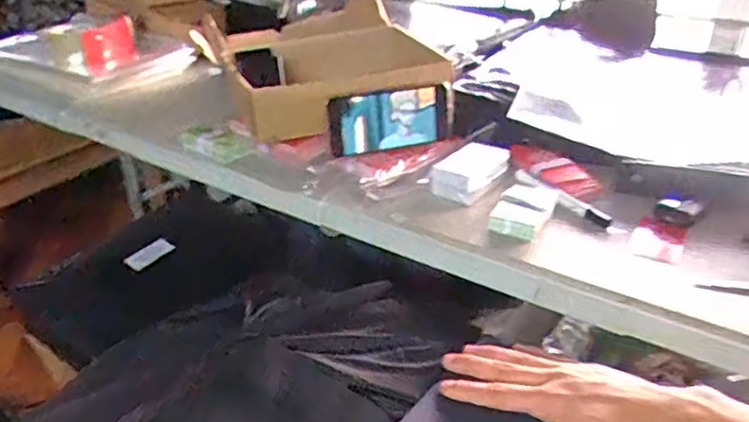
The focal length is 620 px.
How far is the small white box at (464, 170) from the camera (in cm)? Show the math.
Edges: (435, 195), (508, 150)
Real size across the line of sight ≈ 10.4 cm
Size in pixels = √((508 - 435)² + (195 - 150)²) = 86 px
Depth = focal length · real size / size in pixels = 620 · 10.4 / 86 = 75.0 cm
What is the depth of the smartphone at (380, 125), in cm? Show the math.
Edges: (328, 129), (447, 111)
Real size across the line of sight ≈ 15.1 cm
Size in pixels = √((447 - 328)² + (129 - 111)²) = 120 px
Depth = focal length · real size / size in pixels = 620 · 15.1 / 120 = 78.0 cm
